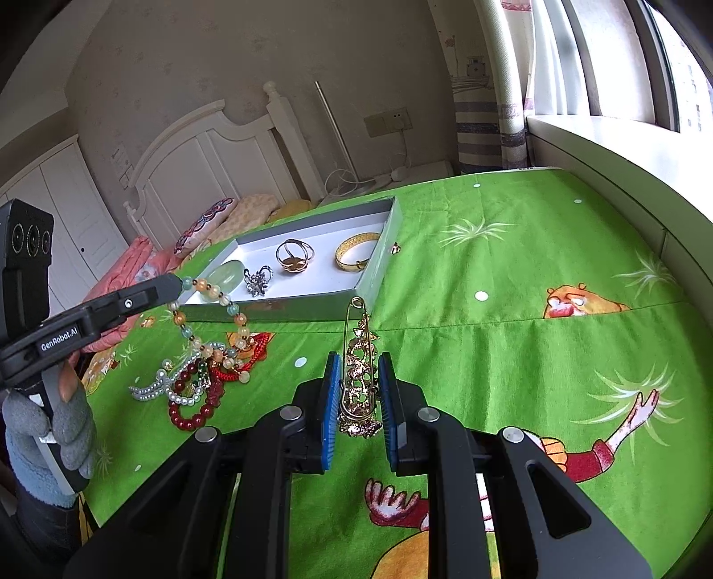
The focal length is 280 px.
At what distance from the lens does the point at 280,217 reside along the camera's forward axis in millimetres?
1058

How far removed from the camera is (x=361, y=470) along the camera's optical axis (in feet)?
0.411

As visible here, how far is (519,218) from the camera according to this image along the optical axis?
247 mm

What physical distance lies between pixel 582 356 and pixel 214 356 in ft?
0.936

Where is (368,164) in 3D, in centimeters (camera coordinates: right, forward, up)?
(3.9, 103.6, 53.4)

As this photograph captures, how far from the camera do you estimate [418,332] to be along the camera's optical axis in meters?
0.185

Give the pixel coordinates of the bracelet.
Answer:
(210, 290)

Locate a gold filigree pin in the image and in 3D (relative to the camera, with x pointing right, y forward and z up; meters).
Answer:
[359,379], at (0.000, 0.118, -0.037)

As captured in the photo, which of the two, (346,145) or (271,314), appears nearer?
(271,314)

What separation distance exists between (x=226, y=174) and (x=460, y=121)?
108.0 centimetres

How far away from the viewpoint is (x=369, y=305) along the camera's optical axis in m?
0.217

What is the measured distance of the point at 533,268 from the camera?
188 millimetres

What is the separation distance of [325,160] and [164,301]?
1.077 meters

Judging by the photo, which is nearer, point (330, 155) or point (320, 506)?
point (320, 506)

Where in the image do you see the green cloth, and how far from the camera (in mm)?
(513, 339), 150 mm

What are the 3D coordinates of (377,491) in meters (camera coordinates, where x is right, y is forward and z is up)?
(0.009, 0.113, -0.100)

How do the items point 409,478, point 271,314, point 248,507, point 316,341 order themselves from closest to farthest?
1. point 248,507
2. point 409,478
3. point 316,341
4. point 271,314

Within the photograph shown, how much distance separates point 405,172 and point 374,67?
1.462 ft

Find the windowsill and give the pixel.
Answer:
[624,147]

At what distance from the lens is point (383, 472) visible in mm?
121

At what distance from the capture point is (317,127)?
96.7 centimetres
